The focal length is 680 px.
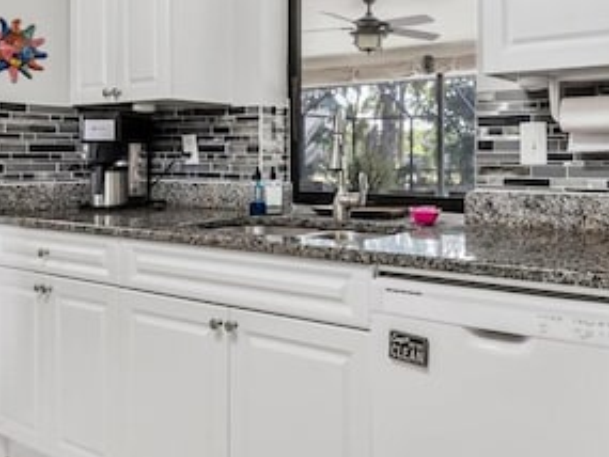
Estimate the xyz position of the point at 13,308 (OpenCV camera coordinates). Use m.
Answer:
(-1.03, 0.28, 2.65)

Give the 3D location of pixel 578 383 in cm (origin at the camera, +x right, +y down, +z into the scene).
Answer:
(53, 30, 128)

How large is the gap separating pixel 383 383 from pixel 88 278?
3.86ft

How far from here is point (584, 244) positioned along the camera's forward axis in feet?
5.27

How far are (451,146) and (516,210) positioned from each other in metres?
0.42

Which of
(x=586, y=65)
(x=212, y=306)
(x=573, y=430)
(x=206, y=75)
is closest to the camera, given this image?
(x=573, y=430)

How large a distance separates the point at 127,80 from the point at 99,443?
4.33ft

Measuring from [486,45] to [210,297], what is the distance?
103 centimetres

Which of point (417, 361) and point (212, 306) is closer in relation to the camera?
point (417, 361)

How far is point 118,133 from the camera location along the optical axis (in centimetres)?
302

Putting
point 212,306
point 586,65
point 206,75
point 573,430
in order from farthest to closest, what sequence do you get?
1. point 206,75
2. point 212,306
3. point 586,65
4. point 573,430

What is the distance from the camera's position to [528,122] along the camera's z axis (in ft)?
6.53

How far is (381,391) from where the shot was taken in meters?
1.59

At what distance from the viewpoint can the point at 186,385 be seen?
2057 mm

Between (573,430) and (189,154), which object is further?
(189,154)

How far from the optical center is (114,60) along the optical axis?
2.77m

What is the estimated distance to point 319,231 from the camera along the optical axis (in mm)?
2269

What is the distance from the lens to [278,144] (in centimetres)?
279

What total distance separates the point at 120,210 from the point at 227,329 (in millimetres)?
1125

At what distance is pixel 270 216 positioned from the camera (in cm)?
265

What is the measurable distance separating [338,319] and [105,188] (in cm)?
154

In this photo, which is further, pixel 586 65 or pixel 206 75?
pixel 206 75

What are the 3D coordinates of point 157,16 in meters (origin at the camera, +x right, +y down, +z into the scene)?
(-0.55, -0.81, 2.59)
